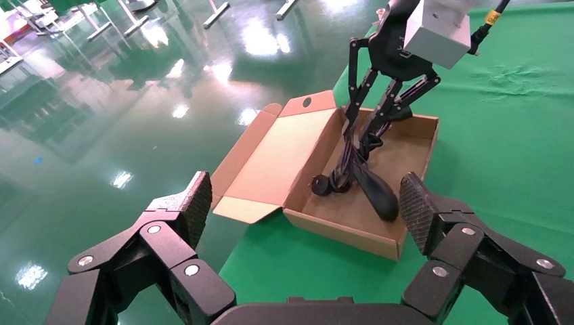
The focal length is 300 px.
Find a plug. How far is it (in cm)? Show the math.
Location: (319, 183)
Edge pixels: (317, 175), (324, 195)
Apparent size = √((324 - 317)² + (195 - 175)²) = 21 px
True size ≈ 3.7 cm
Distance = focal length · true size / apparent size = 300 · 3.7 / 21 = 52.9 cm
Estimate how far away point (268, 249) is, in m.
0.492
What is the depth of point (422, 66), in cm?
34.4
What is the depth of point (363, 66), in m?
0.719
